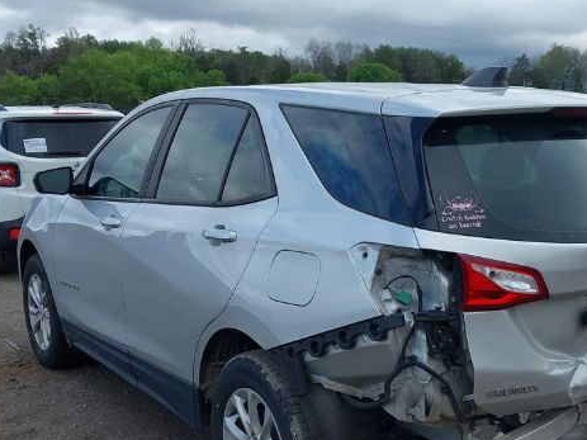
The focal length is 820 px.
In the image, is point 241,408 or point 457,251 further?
point 241,408

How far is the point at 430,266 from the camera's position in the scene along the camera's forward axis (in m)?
2.68

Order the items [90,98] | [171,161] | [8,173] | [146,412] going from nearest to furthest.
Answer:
[171,161] < [146,412] < [8,173] < [90,98]

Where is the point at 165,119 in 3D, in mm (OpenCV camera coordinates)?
(-654, -511, 4335)

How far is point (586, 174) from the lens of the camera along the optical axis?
2972 millimetres

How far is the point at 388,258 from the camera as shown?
9.08 feet

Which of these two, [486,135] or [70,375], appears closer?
[486,135]

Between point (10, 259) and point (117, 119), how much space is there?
1.96 m

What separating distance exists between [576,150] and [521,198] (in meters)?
0.41

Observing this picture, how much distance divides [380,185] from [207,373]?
4.43 ft

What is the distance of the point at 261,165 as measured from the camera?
137 inches

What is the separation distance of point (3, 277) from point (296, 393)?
6.94 metres

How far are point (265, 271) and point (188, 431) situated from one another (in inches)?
70.9

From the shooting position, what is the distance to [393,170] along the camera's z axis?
287cm

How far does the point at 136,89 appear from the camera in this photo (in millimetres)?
75382

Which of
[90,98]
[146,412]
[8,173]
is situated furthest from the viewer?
[90,98]

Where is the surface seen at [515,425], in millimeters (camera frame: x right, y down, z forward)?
(787, 727, 2804)

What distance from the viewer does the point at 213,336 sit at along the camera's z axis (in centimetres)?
353

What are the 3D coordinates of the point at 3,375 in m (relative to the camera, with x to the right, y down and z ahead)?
(-1.98, 1.07, 5.70)

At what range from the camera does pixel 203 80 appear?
69.4 metres

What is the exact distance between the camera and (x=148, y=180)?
13.9 ft

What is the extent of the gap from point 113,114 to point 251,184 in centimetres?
627

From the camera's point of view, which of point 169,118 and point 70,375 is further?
point 70,375
